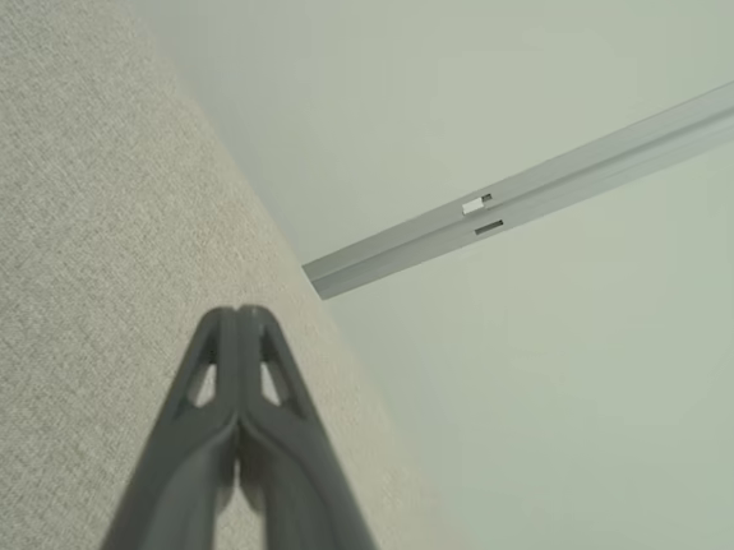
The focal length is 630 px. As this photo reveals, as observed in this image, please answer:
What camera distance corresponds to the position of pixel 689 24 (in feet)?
2.16

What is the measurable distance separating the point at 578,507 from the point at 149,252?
0.96 metres

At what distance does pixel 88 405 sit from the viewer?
18.8 centimetres

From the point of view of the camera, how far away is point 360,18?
25.62 inches

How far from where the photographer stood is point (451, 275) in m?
0.83

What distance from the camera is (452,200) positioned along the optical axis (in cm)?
76.7

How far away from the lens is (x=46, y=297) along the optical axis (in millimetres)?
188

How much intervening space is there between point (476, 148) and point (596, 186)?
0.455 feet

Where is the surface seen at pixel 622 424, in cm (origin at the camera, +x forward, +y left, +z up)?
(95.1, -34.2, -20.7)

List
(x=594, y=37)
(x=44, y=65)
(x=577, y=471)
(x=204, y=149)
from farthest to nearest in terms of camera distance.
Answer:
(x=577, y=471) → (x=594, y=37) → (x=204, y=149) → (x=44, y=65)

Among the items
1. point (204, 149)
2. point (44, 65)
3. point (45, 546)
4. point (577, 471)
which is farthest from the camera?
point (577, 471)

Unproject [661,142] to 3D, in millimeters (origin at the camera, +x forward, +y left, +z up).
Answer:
(728, -296, 136)

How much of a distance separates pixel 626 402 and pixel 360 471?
65.0cm

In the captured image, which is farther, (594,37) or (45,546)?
(594,37)

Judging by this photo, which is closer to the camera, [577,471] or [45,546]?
[45,546]

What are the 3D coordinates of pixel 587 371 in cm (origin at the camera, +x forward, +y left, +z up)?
(90.3, -28.2, -12.9)

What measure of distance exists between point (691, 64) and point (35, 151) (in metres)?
0.65

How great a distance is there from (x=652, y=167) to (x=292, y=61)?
39.8 cm

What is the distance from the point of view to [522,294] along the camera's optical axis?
83.9 cm

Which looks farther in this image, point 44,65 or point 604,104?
point 604,104

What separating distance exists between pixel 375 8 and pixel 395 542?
499 millimetres

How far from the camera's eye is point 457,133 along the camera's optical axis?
2.369 ft

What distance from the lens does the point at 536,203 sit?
0.77 m
